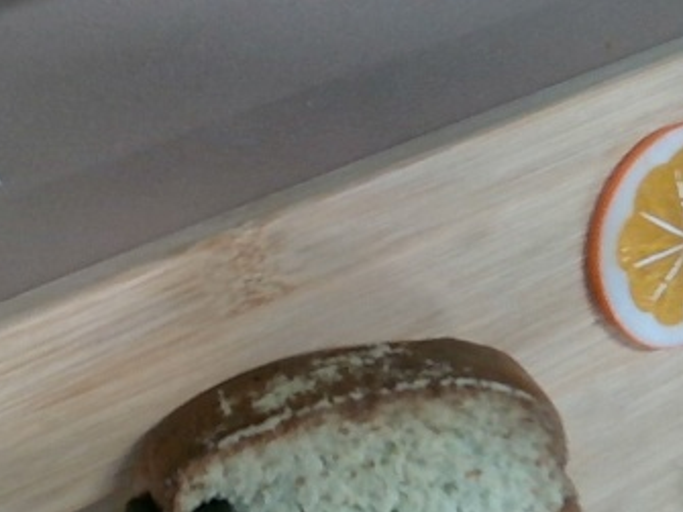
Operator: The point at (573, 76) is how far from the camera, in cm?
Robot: Roughly 20.5 centimeters.
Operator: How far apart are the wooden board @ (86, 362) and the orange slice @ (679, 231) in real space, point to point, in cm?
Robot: Roughly 14.8 centimeters.
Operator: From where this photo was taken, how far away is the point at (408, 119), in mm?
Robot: Roughly 186 millimeters.
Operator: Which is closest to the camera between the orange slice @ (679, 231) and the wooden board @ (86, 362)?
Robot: The wooden board.
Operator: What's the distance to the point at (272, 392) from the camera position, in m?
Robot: Roughly 0.157 meters.
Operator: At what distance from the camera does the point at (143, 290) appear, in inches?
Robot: Roughly 6.0 inches.
